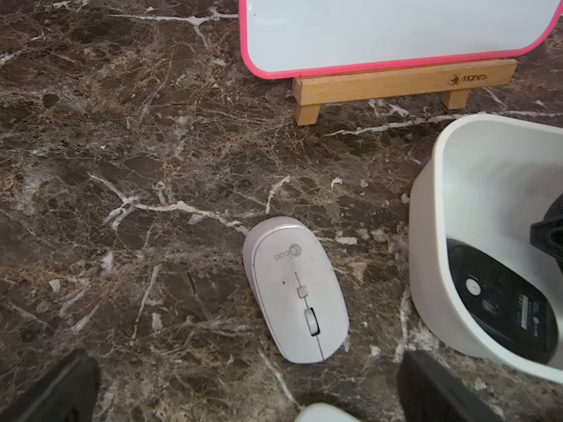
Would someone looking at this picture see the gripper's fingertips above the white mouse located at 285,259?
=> no
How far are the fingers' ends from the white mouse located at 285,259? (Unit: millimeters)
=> around 131 mm
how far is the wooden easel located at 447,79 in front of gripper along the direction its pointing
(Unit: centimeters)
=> around 21.6 cm
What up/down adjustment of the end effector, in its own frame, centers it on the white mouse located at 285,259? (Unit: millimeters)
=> down by 57 mm
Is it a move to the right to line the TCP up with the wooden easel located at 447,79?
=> yes
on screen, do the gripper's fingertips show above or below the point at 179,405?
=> above
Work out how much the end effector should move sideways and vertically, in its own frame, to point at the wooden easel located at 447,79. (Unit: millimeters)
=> right by 168 mm, up by 40 mm
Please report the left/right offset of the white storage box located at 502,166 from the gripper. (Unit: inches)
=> right by 8.3 in
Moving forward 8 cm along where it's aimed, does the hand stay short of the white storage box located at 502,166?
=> yes
